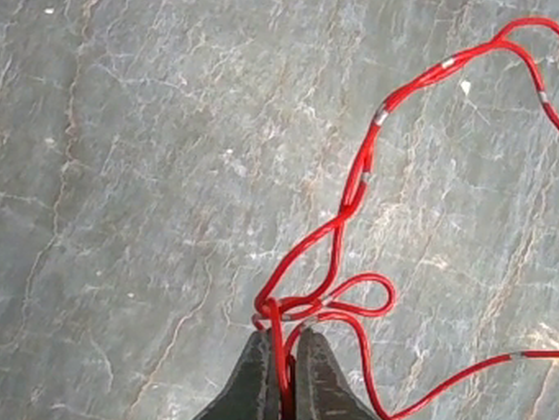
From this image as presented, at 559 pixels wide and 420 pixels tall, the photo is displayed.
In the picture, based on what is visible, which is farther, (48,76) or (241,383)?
(48,76)

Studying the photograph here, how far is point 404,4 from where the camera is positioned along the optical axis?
10.22 inches

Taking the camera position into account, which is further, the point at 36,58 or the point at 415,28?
the point at 415,28

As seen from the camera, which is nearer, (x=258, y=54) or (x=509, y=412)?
(x=258, y=54)

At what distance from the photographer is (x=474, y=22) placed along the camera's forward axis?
269 mm

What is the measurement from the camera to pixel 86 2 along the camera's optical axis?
0.741ft

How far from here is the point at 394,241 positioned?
264 millimetres

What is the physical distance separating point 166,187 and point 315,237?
0.179 ft

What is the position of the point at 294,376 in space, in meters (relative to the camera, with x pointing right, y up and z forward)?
(0.002, -0.027, 0.114)

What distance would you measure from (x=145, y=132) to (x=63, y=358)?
7.8cm

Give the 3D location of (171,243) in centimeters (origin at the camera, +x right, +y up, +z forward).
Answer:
(-3.6, -1.2, 23.8)

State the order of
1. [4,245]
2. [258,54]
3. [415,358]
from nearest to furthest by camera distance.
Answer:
1. [4,245]
2. [258,54]
3. [415,358]

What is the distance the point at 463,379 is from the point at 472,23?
13.8 centimetres

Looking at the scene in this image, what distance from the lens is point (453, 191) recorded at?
0.270 m

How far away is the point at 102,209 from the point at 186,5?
72mm

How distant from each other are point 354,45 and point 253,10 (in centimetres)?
3.8

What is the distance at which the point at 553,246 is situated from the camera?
0.939ft

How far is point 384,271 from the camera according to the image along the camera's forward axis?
263 mm

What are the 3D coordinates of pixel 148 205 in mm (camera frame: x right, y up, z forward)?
(-43, 1, 235)

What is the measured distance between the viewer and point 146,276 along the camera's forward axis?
236 millimetres

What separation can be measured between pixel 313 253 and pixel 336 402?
15.4cm

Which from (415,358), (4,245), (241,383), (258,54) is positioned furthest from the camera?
(415,358)

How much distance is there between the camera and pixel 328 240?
256mm
